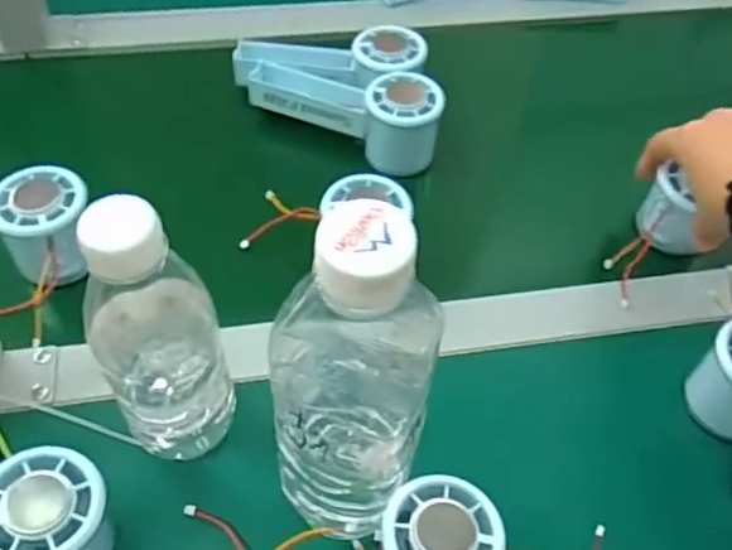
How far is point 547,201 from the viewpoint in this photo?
4.549 feet

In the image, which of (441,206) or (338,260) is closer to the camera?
(338,260)

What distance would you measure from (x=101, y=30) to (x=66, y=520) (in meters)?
0.471

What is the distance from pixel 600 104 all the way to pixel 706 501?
3.328 ft

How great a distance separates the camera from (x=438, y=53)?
133.9cm

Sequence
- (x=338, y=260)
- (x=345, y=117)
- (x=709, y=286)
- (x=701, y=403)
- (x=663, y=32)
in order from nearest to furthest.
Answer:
(x=338, y=260) < (x=701, y=403) < (x=709, y=286) < (x=345, y=117) < (x=663, y=32)

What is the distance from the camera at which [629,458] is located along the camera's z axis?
47.8 cm

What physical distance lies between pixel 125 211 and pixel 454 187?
1.209 m

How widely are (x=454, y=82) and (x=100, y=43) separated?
2.745ft

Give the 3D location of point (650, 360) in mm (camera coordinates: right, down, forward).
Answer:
(184, 55, 473)

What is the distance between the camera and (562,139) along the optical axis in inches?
53.30

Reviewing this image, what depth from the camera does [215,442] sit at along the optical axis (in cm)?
41.8

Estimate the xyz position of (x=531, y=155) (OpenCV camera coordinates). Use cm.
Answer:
(31.5, -22.6, 138.6)

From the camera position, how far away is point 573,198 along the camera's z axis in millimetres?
1360

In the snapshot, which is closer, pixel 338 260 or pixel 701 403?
pixel 338 260

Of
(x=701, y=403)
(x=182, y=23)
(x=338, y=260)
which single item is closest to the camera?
(x=338, y=260)

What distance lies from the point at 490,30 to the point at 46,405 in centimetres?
111.8

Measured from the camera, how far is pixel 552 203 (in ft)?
4.537

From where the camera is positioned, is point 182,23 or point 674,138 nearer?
point 674,138

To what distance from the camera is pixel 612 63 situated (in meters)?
1.286

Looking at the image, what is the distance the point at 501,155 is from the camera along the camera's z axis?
1.408 meters

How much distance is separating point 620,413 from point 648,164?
17.0cm

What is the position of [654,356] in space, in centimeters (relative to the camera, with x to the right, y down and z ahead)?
(18.6, 5.3, 47.2)
